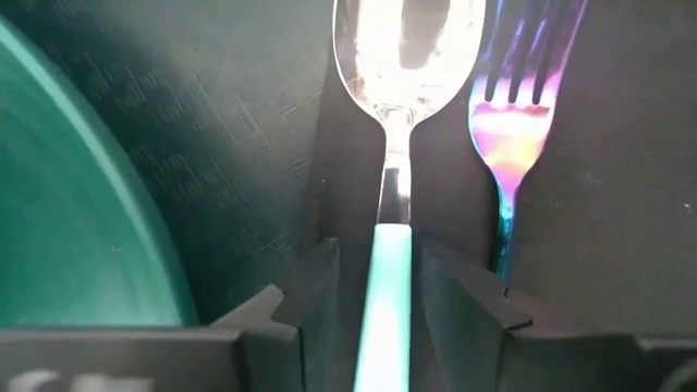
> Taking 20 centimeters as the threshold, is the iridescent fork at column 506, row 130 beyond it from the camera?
no
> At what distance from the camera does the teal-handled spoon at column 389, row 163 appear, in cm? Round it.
About 10 centimeters.
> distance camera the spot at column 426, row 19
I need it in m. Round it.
Roughly 0.09 meters from the viewpoint.
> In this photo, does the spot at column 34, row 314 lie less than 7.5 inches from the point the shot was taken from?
yes
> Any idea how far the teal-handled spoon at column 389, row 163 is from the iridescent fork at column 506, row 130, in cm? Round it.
They're about 3 centimeters apart.
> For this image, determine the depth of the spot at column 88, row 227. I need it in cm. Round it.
I'd estimate 10 centimeters.
